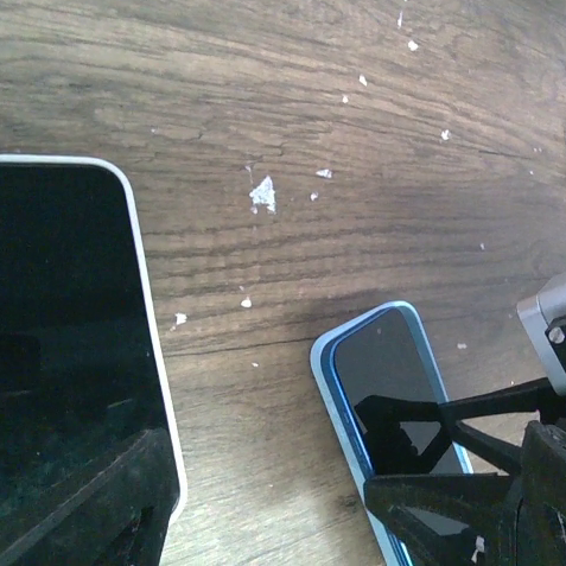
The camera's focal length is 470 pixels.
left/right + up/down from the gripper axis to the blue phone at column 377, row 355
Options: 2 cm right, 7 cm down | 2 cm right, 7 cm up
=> 2 cm right, 7 cm down
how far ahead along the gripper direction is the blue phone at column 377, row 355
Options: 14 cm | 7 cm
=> 14 cm
